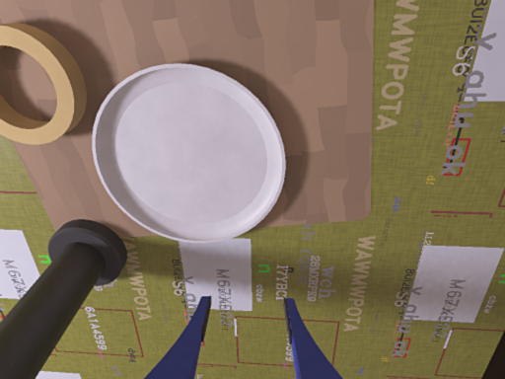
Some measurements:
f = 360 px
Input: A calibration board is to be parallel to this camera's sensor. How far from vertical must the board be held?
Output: About 61°
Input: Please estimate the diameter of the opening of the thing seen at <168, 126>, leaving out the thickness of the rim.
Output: About 7.4 inches
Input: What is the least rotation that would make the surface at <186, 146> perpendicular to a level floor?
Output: About 90°
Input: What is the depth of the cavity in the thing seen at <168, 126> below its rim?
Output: About 0.5 inches
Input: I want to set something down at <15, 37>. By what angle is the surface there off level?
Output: About 0°
